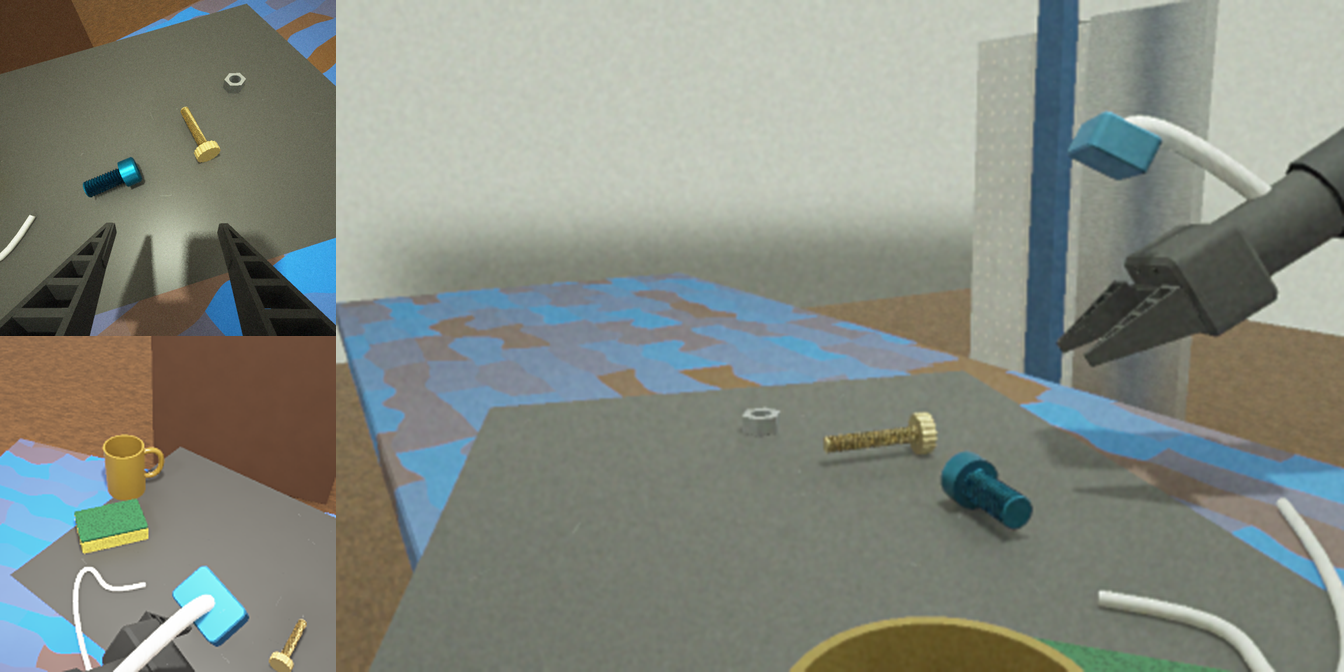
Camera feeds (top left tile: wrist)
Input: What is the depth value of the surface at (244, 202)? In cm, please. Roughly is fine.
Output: 19 centimetres
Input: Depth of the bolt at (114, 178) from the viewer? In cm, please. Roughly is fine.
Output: 20 centimetres
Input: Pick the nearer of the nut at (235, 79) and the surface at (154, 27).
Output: The nut at (235, 79)
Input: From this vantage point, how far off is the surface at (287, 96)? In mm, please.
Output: 248 millimetres
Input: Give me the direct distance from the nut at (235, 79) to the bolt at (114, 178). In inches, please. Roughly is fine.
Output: 9 inches
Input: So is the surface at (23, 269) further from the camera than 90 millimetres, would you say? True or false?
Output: True
